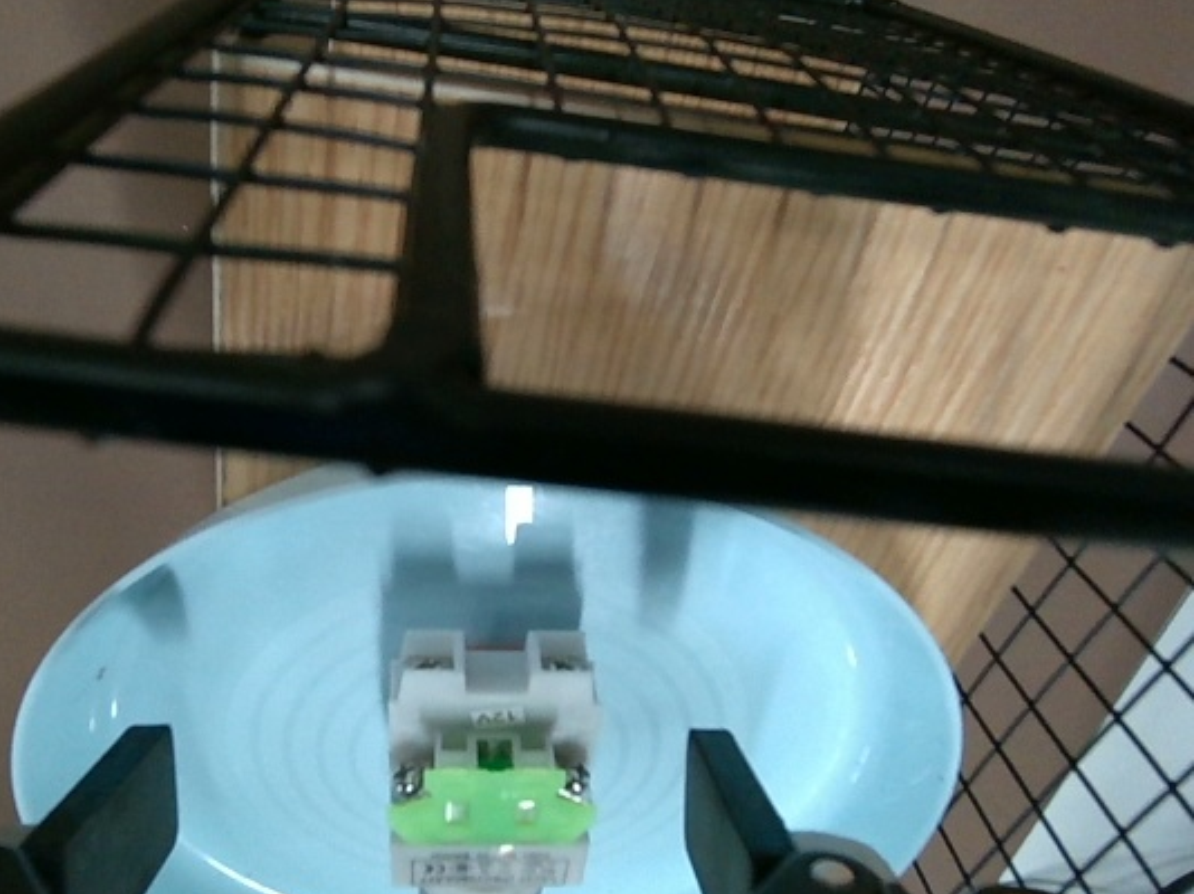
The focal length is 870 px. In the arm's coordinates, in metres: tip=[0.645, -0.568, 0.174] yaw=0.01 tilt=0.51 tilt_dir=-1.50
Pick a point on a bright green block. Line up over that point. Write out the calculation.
Bright green block: at (481, 807)
Where the gripper would land: (431, 777)
Gap right in the image ≈ 0.009 m
Gap up in the image ≈ 0.006 m (measured in the arm's xy plane; from this camera angle, the point appears below the landing spot)
Image right, in the arm's axes = (cos(yaw), sin(yaw)) = (cos(0.01), sin(0.01)) = (1.000, 0.010)
Image up, in the arm's axes = (-sin(yaw), cos(yaw)) = (-0.010, 1.000)
Move = gap right * image right + gap up * image up = 0.009 * (1.000, 0.010) + 0.006 * (-0.010, 1.000) = (0.009, 0.006) m
New position = tip + move = (0.645, -0.568) + (0.009, 0.006) = (0.654, -0.562) m
Distance to move = sqrt(0.009^2 + 0.006^2) = 0.011 m
Already lined up (within 0.02 m)? 0.011 < 0.02, so yes
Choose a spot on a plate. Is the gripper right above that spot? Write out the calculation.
Plate: at (725, 617)
Where the gripper would land: (431, 777)
Gap right in the image ≈ 0.057 m
Gap up in the image ≈ 0.024 m
Image right, in the arm's axes = (cos(yaw), sin(yaw)) = (cos(0.01), sin(0.01)) = (1.000, 0.010)
Image up, in the arm's axes = (-sin(yaw), cos(yaw)) = (-0.010, 1.000)
Move = gap right * image right + gap up * image up = 0.057 * (1.000, 0.010) + 0.024 * (-0.010, 1.000) = (0.057, 0.025) m
New position = tip + move = (0.645, -0.568) + (0.057, 0.025) = (0.702, -0.543) m
Distance to move = sqrt(0.057^2 + 0.025^2) = 0.062 m
Lined up (within 0.02 m)? 0.062 >= 0.02, so no
